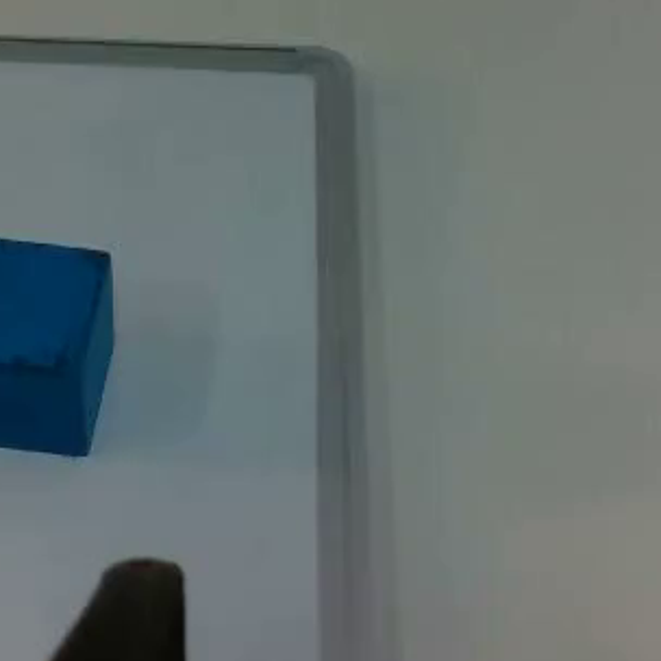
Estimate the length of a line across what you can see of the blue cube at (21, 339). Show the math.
True span: about 6.9 cm
Edges: (8, 447), (33, 242)
Span in pixels = sqrt((33 - 8)^2 + (447 - 242)^2) = 207 px
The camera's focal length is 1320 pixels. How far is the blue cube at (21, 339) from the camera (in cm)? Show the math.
Depth = focal length * true span / span in pixels = 1320 * 6.9 / 207 = 44.0 cm
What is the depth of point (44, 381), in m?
0.41
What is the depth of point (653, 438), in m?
0.46
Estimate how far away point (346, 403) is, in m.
0.47
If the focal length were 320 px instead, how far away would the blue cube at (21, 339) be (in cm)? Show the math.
Depth = focal length * true span / span in pixels = 320 * 6.9 / 207 = 10.7 cm
